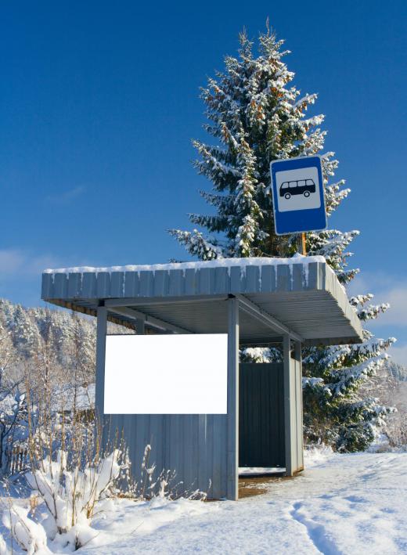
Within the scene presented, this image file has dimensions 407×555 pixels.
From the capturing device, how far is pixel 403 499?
242 inches

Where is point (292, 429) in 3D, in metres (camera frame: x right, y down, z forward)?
(1.62, 2.77, 10.89)

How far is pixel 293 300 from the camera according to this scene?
797 centimetres

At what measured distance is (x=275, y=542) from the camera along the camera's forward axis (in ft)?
15.4

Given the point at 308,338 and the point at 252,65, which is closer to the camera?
the point at 308,338

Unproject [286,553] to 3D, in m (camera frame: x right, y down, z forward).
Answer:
(0.61, 2.03, 4.38)

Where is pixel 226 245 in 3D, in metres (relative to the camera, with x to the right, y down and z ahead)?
(0.70, -0.98, 18.12)

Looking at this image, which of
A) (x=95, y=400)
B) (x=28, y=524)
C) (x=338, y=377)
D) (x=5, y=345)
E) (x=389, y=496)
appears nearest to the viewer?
(x=28, y=524)

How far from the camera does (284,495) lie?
7.93 meters

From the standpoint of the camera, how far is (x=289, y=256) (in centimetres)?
1773

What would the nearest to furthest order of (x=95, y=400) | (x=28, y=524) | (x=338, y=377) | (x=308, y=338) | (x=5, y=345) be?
1. (x=28, y=524)
2. (x=95, y=400)
3. (x=308, y=338)
4. (x=338, y=377)
5. (x=5, y=345)

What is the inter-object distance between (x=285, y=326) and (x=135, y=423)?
13.2ft

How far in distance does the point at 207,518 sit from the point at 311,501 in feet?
4.54

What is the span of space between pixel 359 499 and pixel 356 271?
12340mm

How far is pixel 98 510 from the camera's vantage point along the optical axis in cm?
611

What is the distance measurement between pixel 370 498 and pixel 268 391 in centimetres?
570

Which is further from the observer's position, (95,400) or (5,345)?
(5,345)

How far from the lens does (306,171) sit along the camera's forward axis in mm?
9438

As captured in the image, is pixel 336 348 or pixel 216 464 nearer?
pixel 216 464

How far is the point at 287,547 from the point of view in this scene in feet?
14.9

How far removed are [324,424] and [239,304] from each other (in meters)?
11.0

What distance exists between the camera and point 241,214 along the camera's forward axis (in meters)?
18.5

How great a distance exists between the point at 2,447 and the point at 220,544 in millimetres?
6480
